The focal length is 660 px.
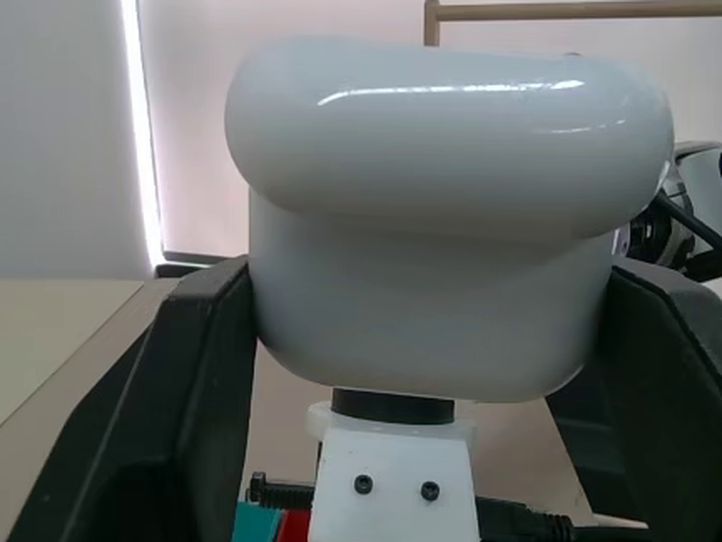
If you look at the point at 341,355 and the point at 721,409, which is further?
the point at 341,355

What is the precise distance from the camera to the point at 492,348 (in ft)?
0.302

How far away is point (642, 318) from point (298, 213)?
0.046 metres

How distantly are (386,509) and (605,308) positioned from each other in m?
0.110

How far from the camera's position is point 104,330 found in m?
0.584

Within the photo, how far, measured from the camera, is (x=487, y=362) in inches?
3.68

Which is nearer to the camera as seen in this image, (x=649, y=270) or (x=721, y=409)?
(x=721, y=409)

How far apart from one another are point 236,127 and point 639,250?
0.932 ft

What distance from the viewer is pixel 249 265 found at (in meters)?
0.097

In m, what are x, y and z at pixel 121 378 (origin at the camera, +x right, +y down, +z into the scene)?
(-0.025, 0.011, 0.069)

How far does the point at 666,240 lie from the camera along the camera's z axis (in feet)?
1.019

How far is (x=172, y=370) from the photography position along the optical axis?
0.229 ft

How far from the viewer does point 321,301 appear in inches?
3.60

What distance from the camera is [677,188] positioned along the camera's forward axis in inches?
12.48

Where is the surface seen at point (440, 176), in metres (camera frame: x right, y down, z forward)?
(0.009, -0.011, 0.075)

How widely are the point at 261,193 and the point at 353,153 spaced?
14mm

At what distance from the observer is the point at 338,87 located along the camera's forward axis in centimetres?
7.5

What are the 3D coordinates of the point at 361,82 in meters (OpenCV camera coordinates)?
(0.000, -0.022, 0.075)
